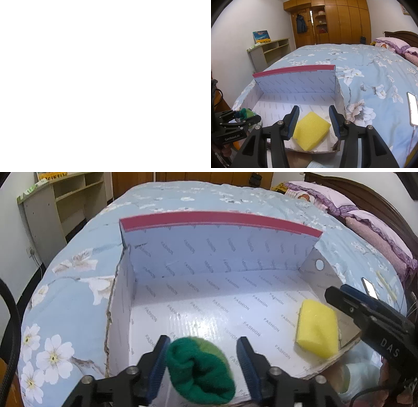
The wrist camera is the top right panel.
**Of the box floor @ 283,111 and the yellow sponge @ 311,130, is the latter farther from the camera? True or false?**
false

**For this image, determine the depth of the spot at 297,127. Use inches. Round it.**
6 inches

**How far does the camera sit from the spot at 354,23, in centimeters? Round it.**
181 centimeters

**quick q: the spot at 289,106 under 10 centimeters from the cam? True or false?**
false

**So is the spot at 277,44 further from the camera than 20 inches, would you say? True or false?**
true

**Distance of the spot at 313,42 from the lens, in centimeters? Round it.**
288 centimeters

